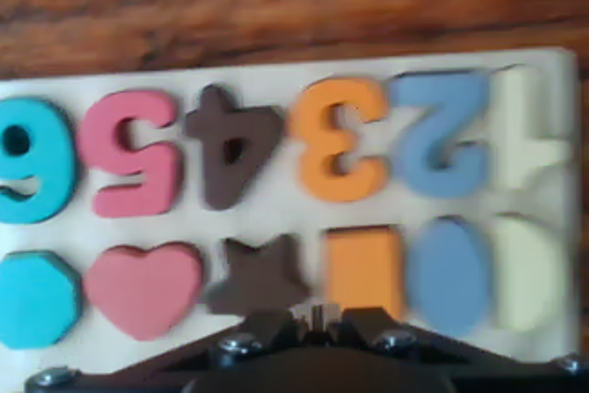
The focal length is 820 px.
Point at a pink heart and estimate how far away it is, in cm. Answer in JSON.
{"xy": [140, 284], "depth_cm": 37.4}
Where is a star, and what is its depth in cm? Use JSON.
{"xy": [262, 288], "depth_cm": 37.5}
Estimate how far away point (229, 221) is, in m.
0.378
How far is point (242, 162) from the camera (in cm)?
37.3
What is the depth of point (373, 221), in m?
0.383
